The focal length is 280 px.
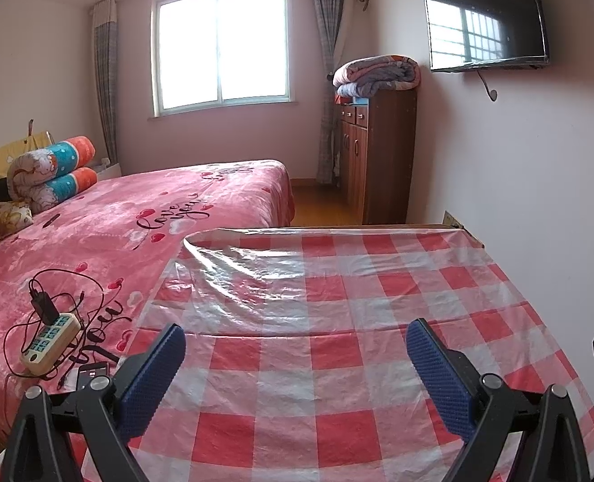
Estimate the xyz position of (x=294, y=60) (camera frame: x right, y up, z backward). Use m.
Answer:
(-0.016, 1.685, -2.180)

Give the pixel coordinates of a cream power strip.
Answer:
[50,342]

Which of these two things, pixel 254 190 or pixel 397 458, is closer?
pixel 397 458

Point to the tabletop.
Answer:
(344, 403)

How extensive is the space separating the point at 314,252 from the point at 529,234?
728 millimetres

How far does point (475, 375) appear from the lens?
2.68 inches

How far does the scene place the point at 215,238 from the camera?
1.672 feet

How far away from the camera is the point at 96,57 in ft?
5.981

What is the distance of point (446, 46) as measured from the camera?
33.54 inches

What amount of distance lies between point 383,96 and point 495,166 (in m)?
0.815

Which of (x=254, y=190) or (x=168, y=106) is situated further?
(x=168, y=106)

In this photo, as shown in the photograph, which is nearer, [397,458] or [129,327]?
[397,458]

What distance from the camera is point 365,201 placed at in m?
1.690

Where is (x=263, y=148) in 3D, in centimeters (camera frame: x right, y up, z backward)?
(-32.9, 90.0, -257.1)

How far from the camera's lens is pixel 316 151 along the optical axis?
8.510ft

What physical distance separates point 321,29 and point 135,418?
2726 millimetres

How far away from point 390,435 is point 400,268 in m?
0.280

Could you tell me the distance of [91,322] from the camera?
0.440 m

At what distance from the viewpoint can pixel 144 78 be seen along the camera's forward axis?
2.155 meters

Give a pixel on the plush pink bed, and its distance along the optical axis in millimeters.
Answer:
(97,232), 834 millimeters
